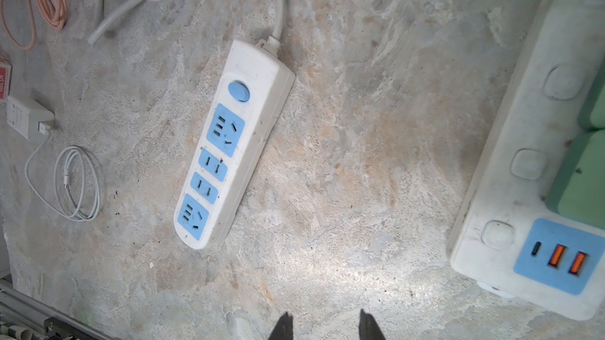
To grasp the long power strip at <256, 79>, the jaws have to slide left.
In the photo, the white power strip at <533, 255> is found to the right of the gripper.
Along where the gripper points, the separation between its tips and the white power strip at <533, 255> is 0.051 m.
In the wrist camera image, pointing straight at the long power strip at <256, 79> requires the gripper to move up.
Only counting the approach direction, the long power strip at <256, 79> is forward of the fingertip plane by 0.153 m.
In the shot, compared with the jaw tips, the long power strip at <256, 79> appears higher.
